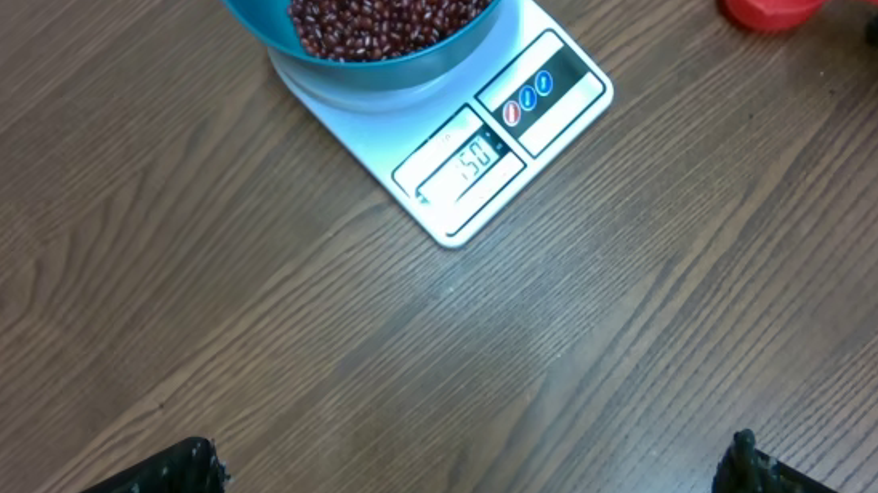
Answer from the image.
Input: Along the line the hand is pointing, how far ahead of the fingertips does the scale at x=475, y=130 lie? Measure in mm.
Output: 267 mm
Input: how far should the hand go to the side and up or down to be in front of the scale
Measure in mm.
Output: Right: 0 mm, then up: 15 mm
